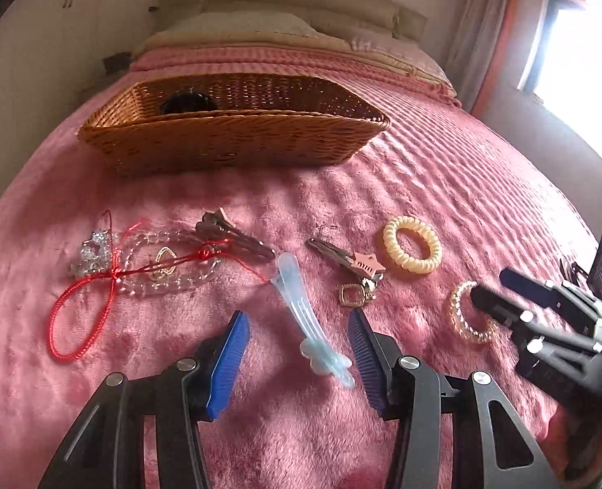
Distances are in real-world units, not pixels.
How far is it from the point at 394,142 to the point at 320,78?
0.14 meters

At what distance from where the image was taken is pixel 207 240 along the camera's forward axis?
0.16m

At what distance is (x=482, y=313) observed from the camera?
15.7cm

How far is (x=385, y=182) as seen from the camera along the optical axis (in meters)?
0.25

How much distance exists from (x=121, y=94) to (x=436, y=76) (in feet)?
5.26

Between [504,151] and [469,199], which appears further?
[504,151]

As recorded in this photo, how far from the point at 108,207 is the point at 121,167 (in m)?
0.04

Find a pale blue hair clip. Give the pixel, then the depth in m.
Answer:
(312, 331), 0.128 m

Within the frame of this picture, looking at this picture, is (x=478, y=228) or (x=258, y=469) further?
(x=478, y=228)

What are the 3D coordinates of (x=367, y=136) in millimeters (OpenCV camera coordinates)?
(62, -102, 216)

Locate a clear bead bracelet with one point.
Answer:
[168,265]

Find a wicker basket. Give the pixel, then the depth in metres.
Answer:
[234, 139], 0.187 metres

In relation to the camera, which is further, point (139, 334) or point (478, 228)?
point (478, 228)

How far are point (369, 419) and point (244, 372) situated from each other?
0.07 m

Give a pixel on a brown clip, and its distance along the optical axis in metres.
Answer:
[234,238], 0.157 metres

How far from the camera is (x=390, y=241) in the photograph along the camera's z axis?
0.18 m

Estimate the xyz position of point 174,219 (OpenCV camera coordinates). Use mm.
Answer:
(-91, -18, 167)

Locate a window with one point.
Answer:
[580,54]

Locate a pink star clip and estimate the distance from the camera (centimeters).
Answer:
[357, 263], 16.2 centimeters

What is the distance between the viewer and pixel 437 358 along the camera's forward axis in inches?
5.10

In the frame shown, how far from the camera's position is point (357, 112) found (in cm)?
25.6

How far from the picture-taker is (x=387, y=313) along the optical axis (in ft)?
0.48

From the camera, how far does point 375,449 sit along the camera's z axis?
0.09 meters
